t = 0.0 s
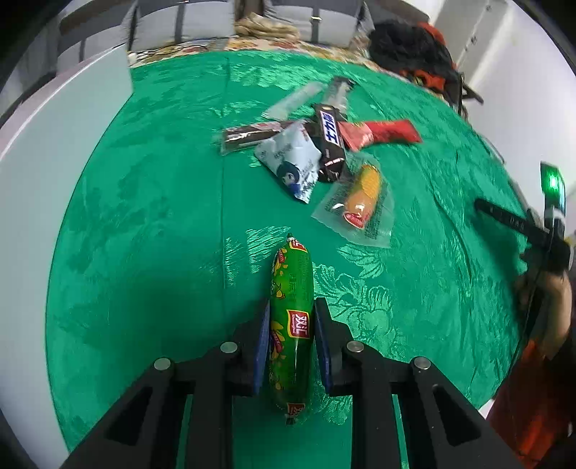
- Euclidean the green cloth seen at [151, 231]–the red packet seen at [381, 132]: 25 cm
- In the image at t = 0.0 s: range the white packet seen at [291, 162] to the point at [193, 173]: 8 cm
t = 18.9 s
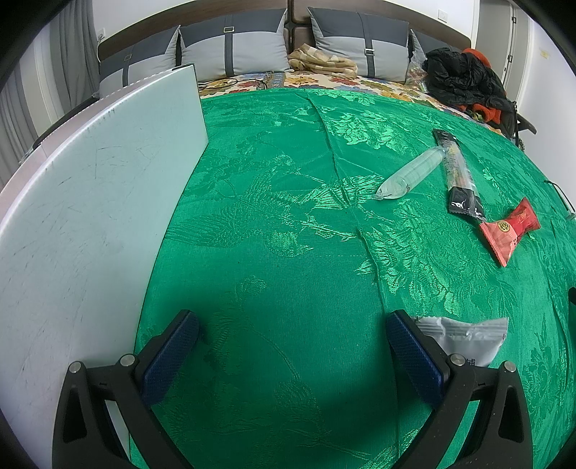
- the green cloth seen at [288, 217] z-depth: 15 cm
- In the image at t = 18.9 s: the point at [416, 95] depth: 71 cm
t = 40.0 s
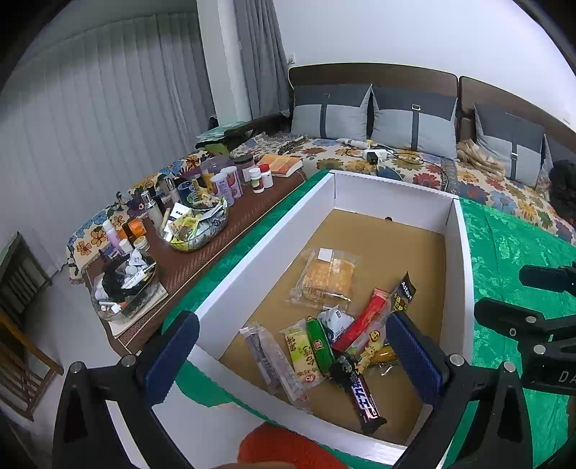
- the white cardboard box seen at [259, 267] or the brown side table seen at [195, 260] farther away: the brown side table
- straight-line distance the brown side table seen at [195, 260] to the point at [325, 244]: 37 cm
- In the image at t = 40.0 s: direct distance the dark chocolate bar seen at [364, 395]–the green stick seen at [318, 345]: 9 cm
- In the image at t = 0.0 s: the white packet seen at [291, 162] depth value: 16 cm
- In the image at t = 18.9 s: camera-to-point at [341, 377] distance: 9 cm
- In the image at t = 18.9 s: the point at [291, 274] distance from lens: 13 cm
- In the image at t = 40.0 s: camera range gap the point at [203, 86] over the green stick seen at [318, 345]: 195 cm
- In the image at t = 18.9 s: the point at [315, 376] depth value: 9 cm
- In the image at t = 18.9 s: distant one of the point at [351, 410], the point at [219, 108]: the point at [219, 108]
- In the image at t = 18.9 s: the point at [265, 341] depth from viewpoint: 10 cm
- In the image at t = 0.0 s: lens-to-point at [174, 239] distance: 14 cm
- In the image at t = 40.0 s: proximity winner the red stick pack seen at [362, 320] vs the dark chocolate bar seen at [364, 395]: the dark chocolate bar
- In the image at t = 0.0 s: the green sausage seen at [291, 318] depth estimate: 10 cm
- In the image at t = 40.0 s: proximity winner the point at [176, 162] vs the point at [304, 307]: the point at [304, 307]
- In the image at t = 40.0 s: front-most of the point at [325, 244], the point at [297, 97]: the point at [325, 244]
